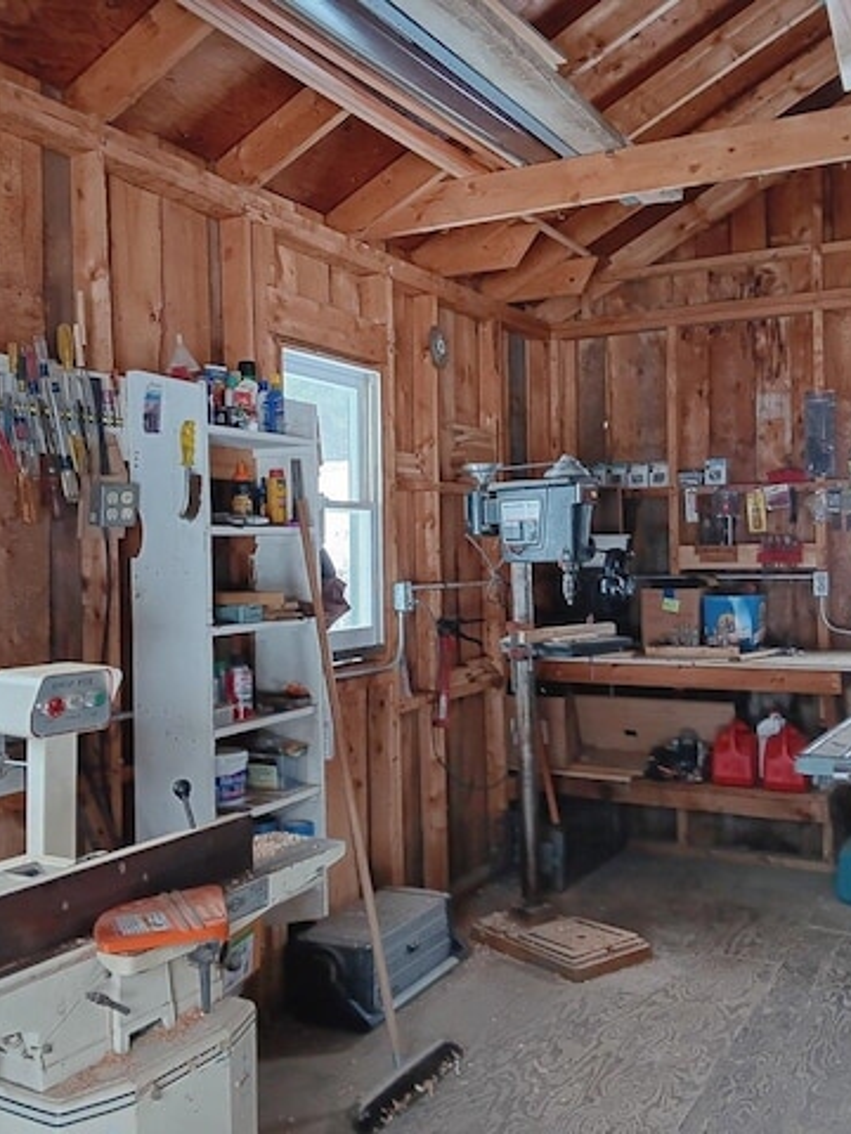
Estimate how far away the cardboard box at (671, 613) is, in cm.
487.9
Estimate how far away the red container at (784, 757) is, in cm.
454.7
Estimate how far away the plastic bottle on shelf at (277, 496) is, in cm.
312.5
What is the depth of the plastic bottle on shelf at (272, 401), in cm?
318.8
